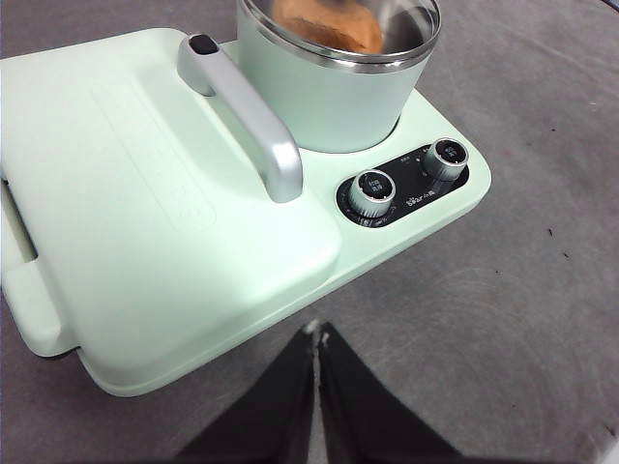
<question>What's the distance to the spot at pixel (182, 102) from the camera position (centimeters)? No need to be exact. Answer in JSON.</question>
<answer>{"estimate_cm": 32}</answer>
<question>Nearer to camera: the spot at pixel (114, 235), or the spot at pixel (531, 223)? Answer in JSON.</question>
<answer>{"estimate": "spot at pixel (114, 235)"}</answer>
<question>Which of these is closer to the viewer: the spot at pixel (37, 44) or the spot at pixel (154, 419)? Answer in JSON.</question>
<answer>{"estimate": "spot at pixel (154, 419)"}</answer>
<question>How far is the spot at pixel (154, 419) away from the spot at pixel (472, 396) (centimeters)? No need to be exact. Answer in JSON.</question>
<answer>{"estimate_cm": 23}</answer>
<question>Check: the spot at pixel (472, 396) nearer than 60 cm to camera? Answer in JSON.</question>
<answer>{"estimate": true}</answer>
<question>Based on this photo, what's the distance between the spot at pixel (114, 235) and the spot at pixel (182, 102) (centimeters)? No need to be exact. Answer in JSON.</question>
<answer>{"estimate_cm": 12}</answer>
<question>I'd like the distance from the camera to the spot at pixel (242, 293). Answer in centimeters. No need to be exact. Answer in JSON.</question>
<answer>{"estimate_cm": 25}</answer>
